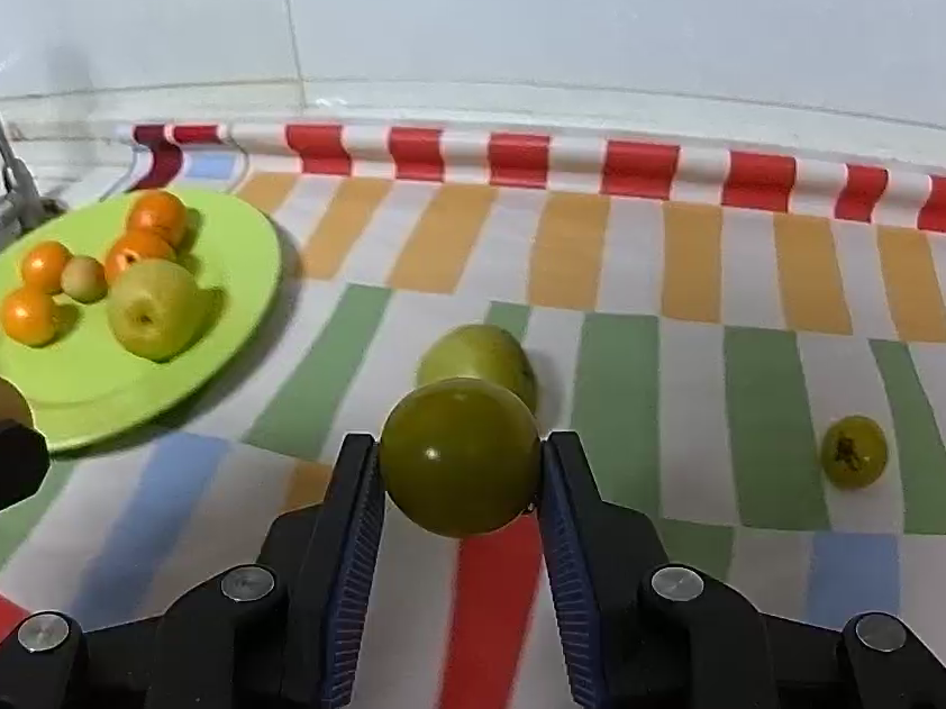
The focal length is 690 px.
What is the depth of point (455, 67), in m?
0.43
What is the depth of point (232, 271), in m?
0.37
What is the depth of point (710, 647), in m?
0.07
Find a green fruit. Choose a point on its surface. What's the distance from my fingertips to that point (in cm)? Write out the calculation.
Where the fingertips would meet: pixel (465, 456), depth ≈ 12.9 cm
Green fruit: pixel (458, 448), depth ≈ 10.9 cm
Ahead = object depth − fingertip depth = 10.9 − 12.9 = -2.0 cm
Right of the fingertips ≈ -0.1 cm
Down from the fingertips ≈ -0.7 cm
Total distance = √(ahead² + right² + down²) = √((-2.0)² + (-0.1)² + (-0.7)²) = 2.1 cm
